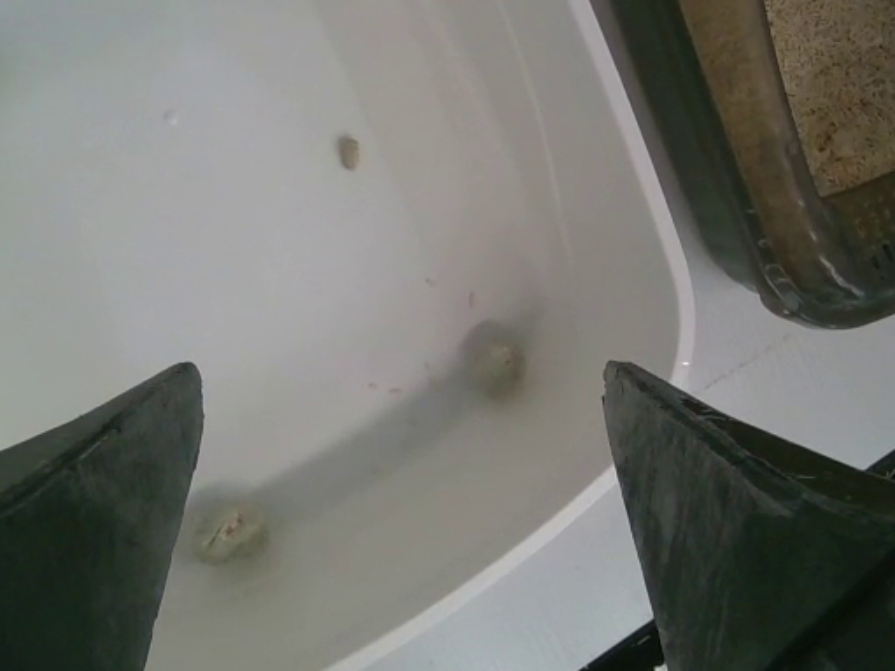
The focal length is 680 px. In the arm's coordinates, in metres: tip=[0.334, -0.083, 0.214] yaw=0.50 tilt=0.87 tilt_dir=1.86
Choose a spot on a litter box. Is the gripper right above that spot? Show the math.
Litter box: at (132, 202)
Spot straight below the gripper: (308, 322)
Error right in the image ≈ -0.082 m
Error up in the image ≈ 0.058 m
Image right, in the arm's axes = (cos(yaw), sin(yaw)) = (cos(0.50), sin(0.50)) = (0.878, 0.479)
Image up, in the arm's axes = (-sin(yaw), cos(yaw)) = (-0.479, 0.878)
Move = error right × image right + error up × image up = -0.082 × (0.878, 0.479) + 0.058 × (-0.479, 0.878) = (-0.100, 0.012) m
Goal = tip + move = (0.334, -0.083) + (-0.100, 0.012) = (0.234, -0.071) m
Length of the move = √((-0.100)² + 0.012²) = 0.101 m
Lined up (within 0.02 m)? 0.101 ≥ 0.02, so no
